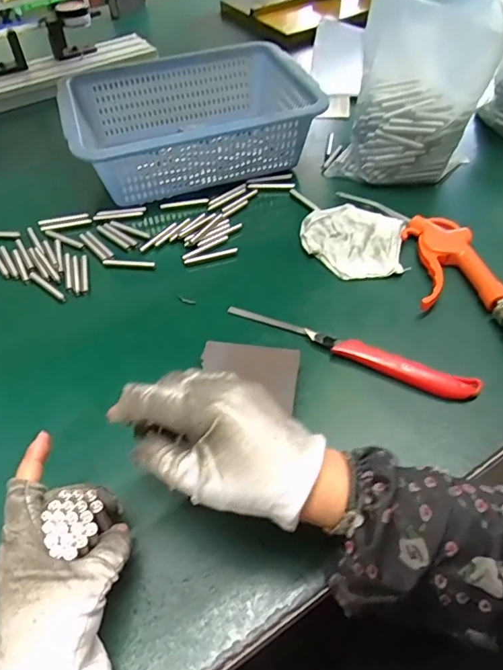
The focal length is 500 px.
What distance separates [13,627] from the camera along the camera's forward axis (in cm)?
26.6

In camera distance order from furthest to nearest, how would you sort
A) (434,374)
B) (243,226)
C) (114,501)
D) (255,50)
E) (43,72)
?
(43,72), (255,50), (243,226), (434,374), (114,501)

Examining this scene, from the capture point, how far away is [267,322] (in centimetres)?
47.9

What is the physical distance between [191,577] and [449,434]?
0.731 ft

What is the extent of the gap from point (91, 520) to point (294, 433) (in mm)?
134

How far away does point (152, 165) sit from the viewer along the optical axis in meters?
0.639

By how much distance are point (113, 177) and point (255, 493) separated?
424 mm

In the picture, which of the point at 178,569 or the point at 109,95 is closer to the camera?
the point at 178,569

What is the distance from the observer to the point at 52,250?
0.561m

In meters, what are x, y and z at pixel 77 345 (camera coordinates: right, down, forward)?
(-0.167, 0.010, 0.478)

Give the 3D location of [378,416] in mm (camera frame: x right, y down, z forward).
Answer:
(105, 68, 414)

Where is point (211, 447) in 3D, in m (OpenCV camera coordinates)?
(-0.022, 0.063, 0.280)

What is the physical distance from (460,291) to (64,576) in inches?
16.54

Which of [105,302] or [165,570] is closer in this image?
[165,570]

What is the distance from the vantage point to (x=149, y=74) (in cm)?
69.6

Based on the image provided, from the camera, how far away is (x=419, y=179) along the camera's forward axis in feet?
2.019

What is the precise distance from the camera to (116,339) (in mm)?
475

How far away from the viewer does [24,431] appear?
42.5cm

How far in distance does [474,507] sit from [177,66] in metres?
0.674

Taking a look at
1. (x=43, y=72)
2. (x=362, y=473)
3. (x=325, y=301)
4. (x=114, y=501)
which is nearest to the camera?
(x=362, y=473)

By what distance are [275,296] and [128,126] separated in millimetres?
399

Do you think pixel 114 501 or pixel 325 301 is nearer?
pixel 114 501

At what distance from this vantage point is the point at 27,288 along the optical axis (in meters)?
0.523
